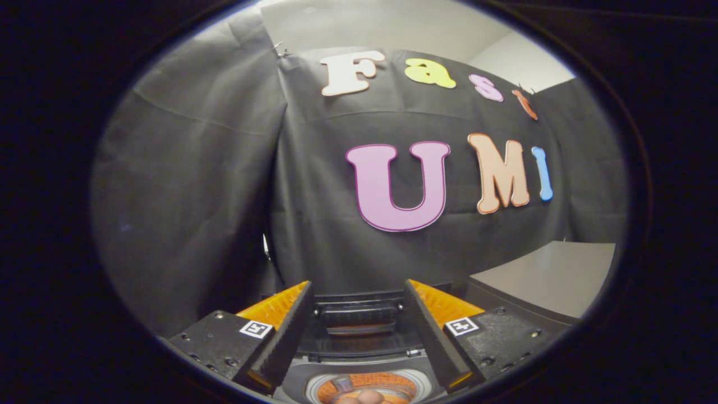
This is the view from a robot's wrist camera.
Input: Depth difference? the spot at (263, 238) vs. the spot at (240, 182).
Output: 129 mm farther.
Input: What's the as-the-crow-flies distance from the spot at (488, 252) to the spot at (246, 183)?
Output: That's roughly 727 mm.
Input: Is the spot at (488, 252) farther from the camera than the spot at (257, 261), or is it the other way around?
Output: Looks like the spot at (488, 252).
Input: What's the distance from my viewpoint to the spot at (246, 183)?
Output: It's 315 mm away.
